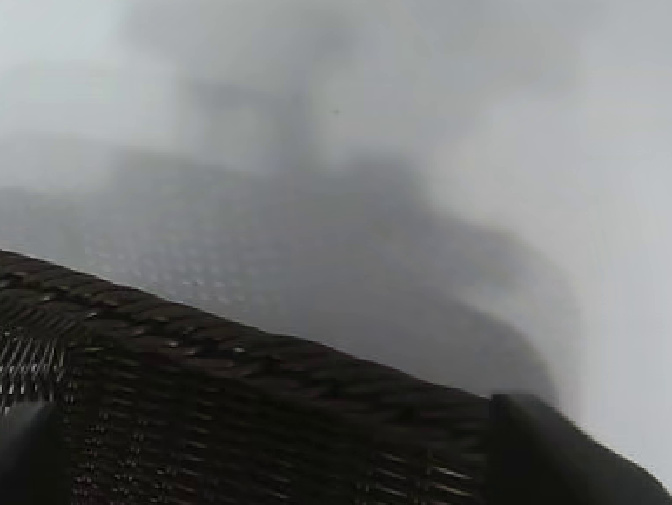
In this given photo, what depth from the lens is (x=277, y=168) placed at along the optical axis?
0.382 meters

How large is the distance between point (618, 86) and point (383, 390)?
169 mm

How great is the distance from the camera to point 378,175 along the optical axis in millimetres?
367

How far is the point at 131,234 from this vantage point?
402 mm

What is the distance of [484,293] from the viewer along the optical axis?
345 millimetres

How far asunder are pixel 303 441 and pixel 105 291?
0.109 meters

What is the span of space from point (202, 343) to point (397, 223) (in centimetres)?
12.6

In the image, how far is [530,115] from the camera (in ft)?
1.151

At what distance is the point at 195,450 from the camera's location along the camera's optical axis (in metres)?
0.358

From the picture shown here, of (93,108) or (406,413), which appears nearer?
(406,413)

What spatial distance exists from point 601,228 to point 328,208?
0.347 ft

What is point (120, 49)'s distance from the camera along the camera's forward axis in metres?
0.421

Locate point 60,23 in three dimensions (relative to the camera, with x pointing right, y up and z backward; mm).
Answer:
(-138, 115, -435)

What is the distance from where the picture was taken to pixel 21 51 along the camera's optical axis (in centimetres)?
44.0

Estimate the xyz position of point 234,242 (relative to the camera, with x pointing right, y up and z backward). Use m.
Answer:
(-0.044, 0.004, -0.383)

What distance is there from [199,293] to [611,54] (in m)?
0.191

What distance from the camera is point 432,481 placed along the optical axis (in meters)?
0.327

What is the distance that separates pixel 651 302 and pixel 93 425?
0.226m

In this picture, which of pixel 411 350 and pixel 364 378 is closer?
pixel 364 378

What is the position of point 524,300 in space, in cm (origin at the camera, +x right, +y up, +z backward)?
(7.0, -1.8, -34.0)
